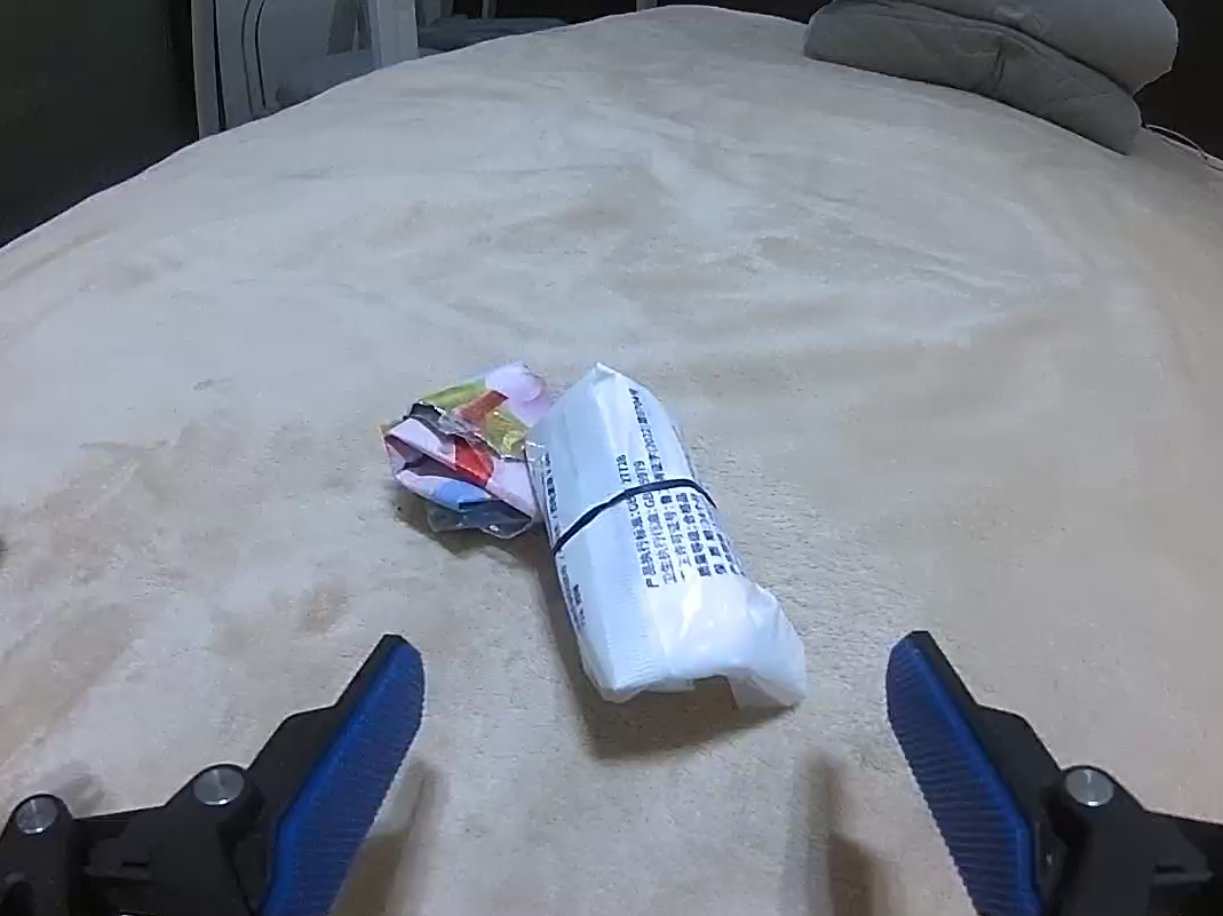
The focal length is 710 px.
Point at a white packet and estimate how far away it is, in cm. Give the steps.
Pixel: (667, 612)
Endpoints: (569, 608), (718, 521)
Size in pixels = √((718 - 569)² + (608 - 521)²) = 173 px
True size ≈ 3.5 cm
Distance = focal length × true size / size in pixels = 710 × 3.5 / 173 = 14.4 cm
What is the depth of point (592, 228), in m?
0.33
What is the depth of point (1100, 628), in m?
0.17
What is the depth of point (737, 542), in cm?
18.5
